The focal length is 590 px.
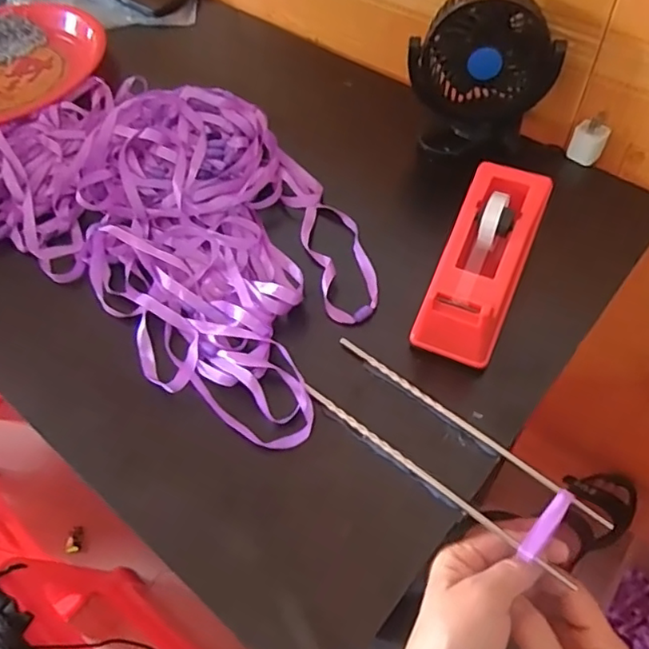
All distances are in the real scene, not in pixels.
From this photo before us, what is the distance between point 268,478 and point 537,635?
204 mm

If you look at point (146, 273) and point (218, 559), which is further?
point (146, 273)

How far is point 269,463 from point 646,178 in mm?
436

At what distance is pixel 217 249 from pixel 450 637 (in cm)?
34.3

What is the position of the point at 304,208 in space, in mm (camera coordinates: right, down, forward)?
(-18, -107, 544)

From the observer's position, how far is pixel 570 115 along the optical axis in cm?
56.1

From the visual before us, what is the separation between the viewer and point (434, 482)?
400 mm

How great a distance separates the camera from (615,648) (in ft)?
1.142

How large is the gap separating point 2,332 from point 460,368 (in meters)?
0.381

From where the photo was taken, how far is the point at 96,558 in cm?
120.1

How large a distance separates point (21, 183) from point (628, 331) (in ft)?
2.273

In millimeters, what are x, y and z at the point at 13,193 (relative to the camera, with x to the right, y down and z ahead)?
(-294, -124, 560)

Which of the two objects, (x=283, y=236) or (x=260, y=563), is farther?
(x=283, y=236)

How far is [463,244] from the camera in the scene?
444 mm

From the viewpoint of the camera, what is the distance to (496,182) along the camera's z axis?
1.524 ft

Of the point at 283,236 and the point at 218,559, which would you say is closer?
the point at 218,559

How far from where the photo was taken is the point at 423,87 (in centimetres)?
55.0

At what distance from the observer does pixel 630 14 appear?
0.472 m

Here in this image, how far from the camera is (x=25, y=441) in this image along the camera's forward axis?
1.620m

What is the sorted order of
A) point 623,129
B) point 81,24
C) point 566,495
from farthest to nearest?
point 81,24 → point 623,129 → point 566,495

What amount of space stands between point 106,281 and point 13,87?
0.342m

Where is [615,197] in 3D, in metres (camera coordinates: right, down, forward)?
(0.266, -0.116, 0.542)

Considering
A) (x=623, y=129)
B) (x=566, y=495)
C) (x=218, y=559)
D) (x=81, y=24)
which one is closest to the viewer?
(x=566, y=495)
